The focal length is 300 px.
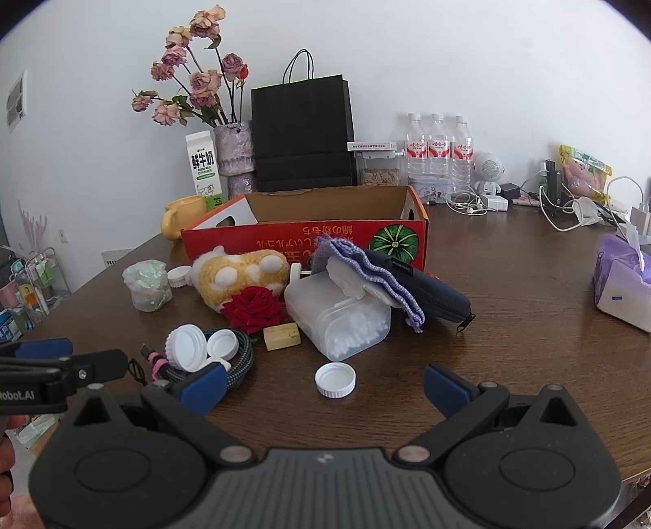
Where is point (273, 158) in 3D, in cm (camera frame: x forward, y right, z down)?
(72.1, -13.7, -35.0)

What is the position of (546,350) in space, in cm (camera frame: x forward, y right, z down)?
(22.1, 20.2, 5.2)

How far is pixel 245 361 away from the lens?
234mm

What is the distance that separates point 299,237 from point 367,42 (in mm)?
668

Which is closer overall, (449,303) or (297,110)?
(449,303)

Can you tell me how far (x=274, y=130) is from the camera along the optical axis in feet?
2.244

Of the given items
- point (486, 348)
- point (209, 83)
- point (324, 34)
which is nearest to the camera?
point (486, 348)

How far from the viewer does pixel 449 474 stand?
47mm

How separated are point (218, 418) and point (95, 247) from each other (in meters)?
1.473

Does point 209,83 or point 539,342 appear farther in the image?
point 209,83

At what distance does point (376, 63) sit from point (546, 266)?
0.662m

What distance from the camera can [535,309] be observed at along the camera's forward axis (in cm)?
27.5

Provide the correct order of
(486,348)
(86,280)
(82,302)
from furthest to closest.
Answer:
1. (86,280)
2. (82,302)
3. (486,348)

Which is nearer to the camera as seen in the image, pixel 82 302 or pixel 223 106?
pixel 82 302

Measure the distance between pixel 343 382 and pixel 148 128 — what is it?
1121 mm

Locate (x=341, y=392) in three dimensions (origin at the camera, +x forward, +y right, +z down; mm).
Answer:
(209, 10, 70)

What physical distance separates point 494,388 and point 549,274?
14.41 inches

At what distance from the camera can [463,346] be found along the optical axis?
24.3 cm

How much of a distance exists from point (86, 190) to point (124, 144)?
0.367 metres

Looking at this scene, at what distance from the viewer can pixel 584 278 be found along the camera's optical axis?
1.046 feet

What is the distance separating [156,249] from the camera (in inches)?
22.29

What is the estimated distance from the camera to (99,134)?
2.853ft

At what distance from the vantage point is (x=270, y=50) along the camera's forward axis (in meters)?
0.649
